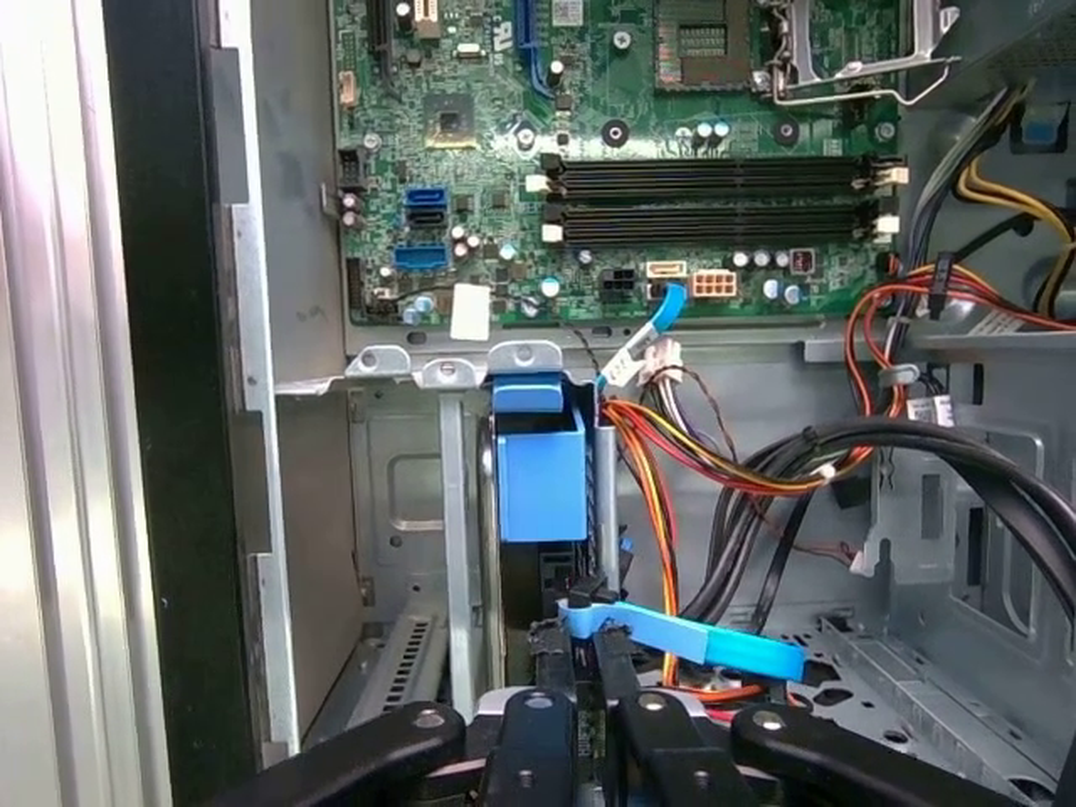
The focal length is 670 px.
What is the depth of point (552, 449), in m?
0.159
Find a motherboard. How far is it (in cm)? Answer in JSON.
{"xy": [565, 155], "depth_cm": 28.9}
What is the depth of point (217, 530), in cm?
14.2
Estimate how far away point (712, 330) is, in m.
0.307
